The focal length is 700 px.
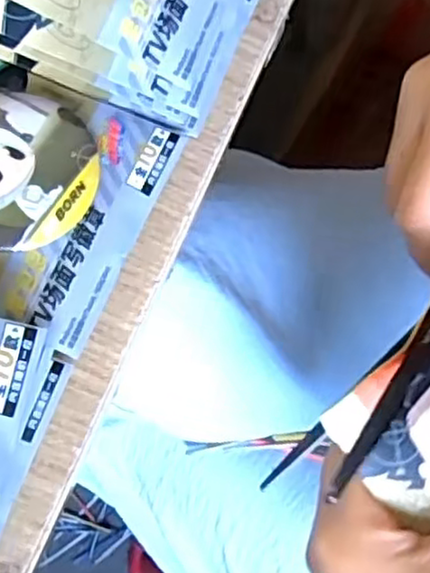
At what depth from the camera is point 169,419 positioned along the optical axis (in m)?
0.35

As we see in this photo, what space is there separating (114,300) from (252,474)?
6.62 inches

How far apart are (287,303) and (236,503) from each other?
11.2 centimetres

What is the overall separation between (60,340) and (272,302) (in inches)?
4.89

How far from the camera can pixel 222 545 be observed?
369 mm

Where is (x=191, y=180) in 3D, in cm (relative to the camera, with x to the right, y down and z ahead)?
(-0.9, -3.6, 23.7)

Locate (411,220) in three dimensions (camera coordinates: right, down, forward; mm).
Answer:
(63, -21, 239)

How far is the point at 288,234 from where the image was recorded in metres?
0.32

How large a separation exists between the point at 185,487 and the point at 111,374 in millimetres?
173

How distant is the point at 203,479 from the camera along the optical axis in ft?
1.17

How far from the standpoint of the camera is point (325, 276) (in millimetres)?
324

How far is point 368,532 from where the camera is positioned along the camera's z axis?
19.7 centimetres

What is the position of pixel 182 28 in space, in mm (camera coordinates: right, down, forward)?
(-11, -80, 217)

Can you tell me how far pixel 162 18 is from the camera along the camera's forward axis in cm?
21.5

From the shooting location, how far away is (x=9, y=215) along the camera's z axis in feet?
0.68

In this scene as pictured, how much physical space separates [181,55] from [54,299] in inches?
3.34

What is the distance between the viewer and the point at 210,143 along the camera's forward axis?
9.55 inches

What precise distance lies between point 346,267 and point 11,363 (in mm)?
188
